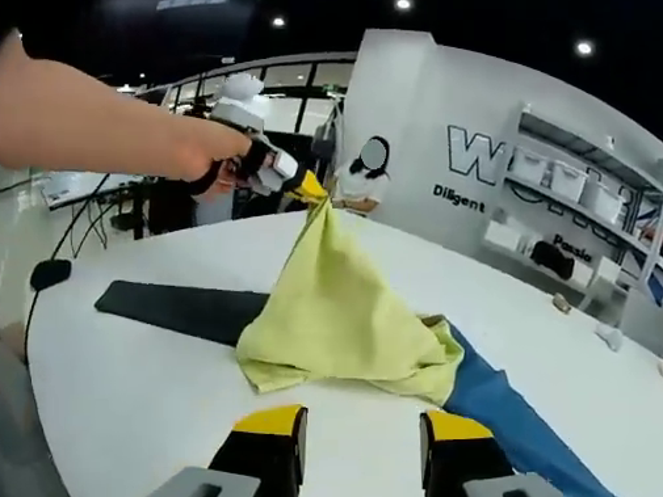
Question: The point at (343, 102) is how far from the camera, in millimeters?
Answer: 2492 millimeters.

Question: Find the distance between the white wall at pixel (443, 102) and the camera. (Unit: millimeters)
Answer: 2312 millimeters.

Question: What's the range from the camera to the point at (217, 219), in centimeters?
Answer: 223.3 centimeters.

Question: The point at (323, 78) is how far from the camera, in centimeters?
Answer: 340.6 centimeters.

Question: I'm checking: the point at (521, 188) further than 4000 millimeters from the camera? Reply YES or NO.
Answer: NO.

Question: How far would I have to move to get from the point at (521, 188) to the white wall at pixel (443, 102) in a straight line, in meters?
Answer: 1.113 meters.

